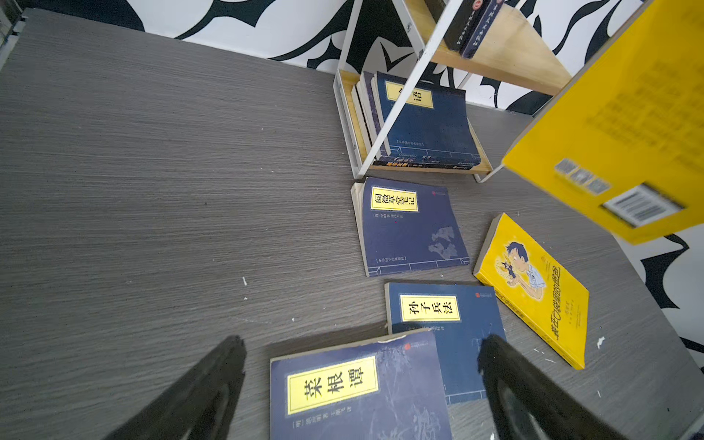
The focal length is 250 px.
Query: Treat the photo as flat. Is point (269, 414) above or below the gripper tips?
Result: below
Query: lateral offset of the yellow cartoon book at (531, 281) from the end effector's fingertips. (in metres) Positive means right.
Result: 0.292
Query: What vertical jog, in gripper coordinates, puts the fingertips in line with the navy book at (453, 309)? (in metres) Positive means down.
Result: 0.182
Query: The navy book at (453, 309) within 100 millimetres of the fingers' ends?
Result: no
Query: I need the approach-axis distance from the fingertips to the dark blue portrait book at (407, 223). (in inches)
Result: 10.5
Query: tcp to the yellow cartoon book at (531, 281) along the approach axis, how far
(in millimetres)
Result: 256
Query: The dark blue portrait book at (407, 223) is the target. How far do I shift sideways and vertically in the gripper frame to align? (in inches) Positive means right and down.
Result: 3.0, 3.9
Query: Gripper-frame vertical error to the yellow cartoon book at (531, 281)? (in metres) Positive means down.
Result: 0.199
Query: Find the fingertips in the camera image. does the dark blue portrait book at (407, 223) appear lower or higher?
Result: higher
